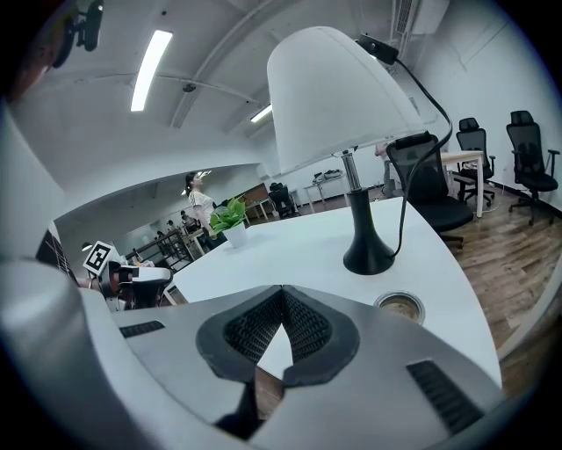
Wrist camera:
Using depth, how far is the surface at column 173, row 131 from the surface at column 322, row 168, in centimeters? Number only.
425.6
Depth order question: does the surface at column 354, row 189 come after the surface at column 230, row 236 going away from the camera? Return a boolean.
False
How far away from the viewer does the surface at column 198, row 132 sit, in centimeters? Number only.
287.6
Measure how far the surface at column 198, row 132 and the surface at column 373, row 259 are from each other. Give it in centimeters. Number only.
440.7
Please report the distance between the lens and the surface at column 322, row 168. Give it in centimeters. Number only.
386.1
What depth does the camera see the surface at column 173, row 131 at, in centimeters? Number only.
235.6
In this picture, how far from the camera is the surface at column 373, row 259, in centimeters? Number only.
19.8
